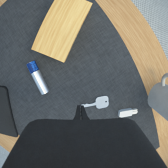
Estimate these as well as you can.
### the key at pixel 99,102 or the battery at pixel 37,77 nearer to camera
battery

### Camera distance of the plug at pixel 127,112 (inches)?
9.1

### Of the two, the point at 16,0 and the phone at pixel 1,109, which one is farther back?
phone at pixel 1,109

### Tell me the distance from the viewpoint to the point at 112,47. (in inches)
7.8

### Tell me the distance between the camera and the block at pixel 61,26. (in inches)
5.6

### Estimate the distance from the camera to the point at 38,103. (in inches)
8.4

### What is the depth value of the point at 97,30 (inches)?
7.3

